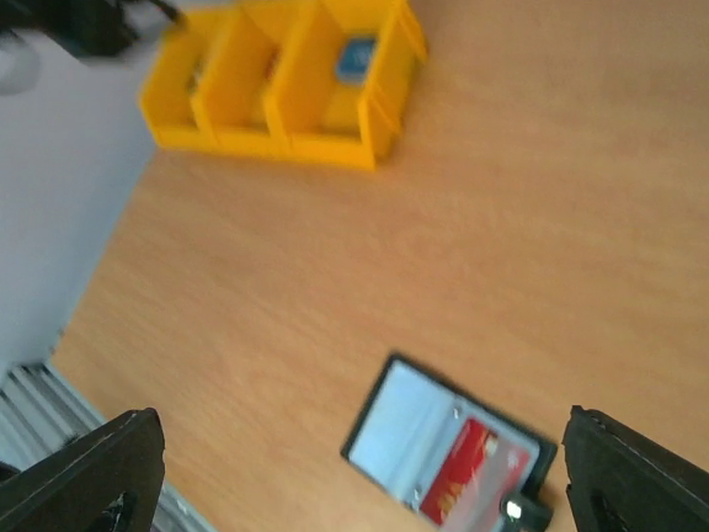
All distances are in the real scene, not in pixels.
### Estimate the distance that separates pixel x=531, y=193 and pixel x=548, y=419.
18.7 centimetres

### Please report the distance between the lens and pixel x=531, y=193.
41.9 centimetres

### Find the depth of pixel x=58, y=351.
69.9 centimetres

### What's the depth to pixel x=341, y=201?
52.0 centimetres

